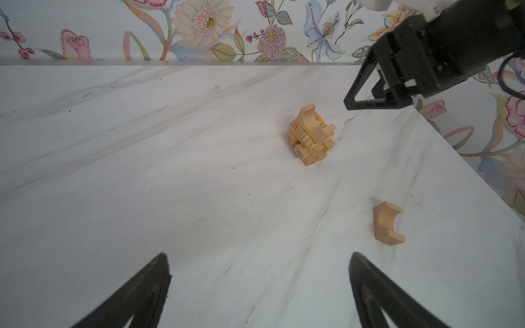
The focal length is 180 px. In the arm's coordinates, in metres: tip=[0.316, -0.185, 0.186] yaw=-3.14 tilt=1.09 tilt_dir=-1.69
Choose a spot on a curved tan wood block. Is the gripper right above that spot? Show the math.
Curved tan wood block: at (387, 211)
Where the gripper would land: (227, 284)
Error right in the picture ≈ 0.269 m
Error up in the picture ≈ 0.102 m
Picture right, in the arm's axes = (cos(yaw), sin(yaw)) = (cos(-3.14), sin(-3.14)) = (-1.000, -0.002)
Picture up, in the arm's axes = (-sin(yaw), cos(yaw)) = (0.002, -1.000)
Move = error right × picture right + error up × picture up = 0.269 × (-1.000, -0.002) + 0.102 × (0.002, -1.000) = (-0.269, -0.103) m
Target = tip + move = (0.316, -0.185) + (-0.269, -0.103) = (0.047, -0.288) m
Length of the move = √((-0.269)² + (-0.103)²) = 0.288 m
Lined up (within 0.02 m)? 0.288 ≥ 0.02, so no
